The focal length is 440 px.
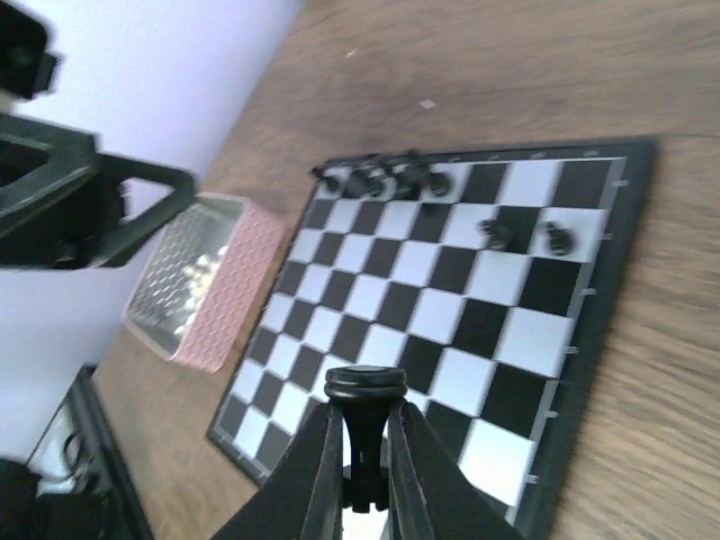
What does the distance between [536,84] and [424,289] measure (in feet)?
0.577

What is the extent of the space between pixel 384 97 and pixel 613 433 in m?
0.356

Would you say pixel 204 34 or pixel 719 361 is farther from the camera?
pixel 204 34

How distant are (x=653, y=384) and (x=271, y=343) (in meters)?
0.272

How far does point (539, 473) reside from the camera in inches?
8.14

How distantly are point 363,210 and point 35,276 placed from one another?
1.744 feet

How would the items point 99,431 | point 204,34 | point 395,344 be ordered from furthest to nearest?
point 204,34 > point 99,431 > point 395,344

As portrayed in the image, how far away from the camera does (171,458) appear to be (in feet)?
1.415

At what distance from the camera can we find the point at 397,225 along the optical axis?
33.1cm

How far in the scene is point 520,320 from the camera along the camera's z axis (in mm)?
242

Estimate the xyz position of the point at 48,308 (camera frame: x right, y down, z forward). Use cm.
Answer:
(-45.5, 5.7, 64.0)

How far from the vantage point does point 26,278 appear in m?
0.612

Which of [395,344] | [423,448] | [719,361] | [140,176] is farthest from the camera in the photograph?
[395,344]

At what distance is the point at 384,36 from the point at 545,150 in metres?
0.297

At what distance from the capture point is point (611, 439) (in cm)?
20.6

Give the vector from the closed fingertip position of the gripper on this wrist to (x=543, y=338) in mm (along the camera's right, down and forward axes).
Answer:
(96, 1, 134)

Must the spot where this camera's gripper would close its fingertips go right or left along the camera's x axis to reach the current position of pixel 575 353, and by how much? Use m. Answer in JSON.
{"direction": "right", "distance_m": 0.107}

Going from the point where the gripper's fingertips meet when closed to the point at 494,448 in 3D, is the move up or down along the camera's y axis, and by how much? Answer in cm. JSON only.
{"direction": "down", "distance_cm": 5.7}

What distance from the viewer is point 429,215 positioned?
315 millimetres

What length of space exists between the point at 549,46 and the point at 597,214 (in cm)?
16.6

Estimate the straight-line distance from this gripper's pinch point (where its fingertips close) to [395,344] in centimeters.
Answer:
19.6

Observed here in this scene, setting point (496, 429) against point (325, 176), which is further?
point (325, 176)

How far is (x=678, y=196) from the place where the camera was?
0.752 ft

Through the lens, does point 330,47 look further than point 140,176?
Yes

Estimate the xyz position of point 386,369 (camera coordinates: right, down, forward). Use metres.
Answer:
(0.006, 0.022, 0.095)

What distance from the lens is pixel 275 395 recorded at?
1.133 feet

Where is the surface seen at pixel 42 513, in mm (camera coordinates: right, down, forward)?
(-290, 224, 400)
